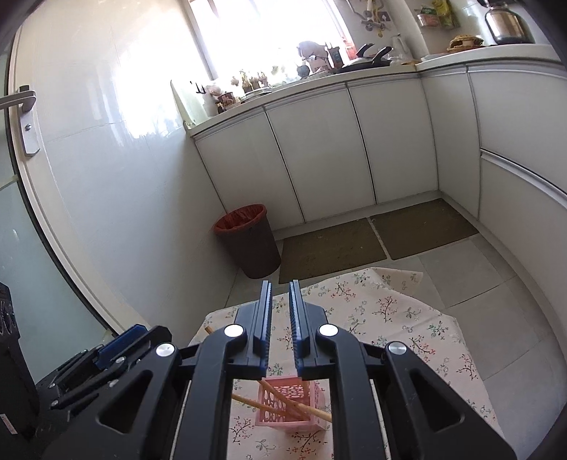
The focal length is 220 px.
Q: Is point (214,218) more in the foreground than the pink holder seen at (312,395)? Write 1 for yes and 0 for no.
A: 0
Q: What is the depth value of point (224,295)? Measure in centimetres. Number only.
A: 97.8
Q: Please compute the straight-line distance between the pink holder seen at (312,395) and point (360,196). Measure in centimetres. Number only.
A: 102.7
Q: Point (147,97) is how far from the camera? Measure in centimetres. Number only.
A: 68.5
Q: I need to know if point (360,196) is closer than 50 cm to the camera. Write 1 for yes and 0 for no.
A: 0
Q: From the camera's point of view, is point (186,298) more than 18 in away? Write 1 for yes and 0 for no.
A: 1
